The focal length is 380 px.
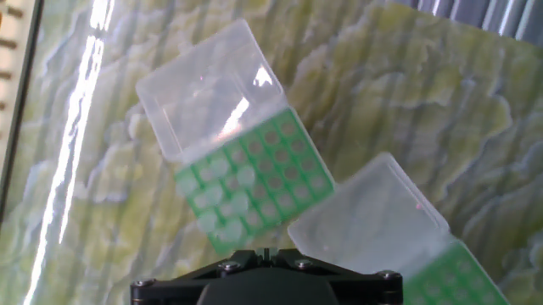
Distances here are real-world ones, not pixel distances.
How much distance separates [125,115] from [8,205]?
196mm

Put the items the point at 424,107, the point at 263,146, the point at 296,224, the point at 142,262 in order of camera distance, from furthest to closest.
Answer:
1. the point at 142,262
2. the point at 424,107
3. the point at 296,224
4. the point at 263,146

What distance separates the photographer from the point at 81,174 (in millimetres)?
485

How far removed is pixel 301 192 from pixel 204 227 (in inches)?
3.58

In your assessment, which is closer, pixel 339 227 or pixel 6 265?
pixel 339 227

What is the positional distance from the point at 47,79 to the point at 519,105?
568 mm

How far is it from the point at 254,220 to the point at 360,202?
17.6 centimetres

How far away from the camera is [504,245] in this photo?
463mm

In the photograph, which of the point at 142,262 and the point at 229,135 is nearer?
the point at 229,135

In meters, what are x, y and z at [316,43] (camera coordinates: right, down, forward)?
(0.051, -0.125, 0.453)

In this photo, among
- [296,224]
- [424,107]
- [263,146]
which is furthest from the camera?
[424,107]

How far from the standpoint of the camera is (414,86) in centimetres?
45.2

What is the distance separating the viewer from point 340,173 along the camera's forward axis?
1.531ft

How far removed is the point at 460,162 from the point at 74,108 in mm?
474

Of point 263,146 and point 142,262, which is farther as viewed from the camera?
point 142,262

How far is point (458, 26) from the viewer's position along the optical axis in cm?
44.3

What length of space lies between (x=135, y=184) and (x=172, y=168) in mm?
52

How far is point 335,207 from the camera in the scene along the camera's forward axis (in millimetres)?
466

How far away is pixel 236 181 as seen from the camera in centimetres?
33.2

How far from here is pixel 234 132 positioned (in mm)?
334

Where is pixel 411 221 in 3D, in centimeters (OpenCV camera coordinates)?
(16.5, 8.7, 46.2)

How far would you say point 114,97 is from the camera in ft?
1.553

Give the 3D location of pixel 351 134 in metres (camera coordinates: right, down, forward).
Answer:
(0.094, -0.018, 0.461)
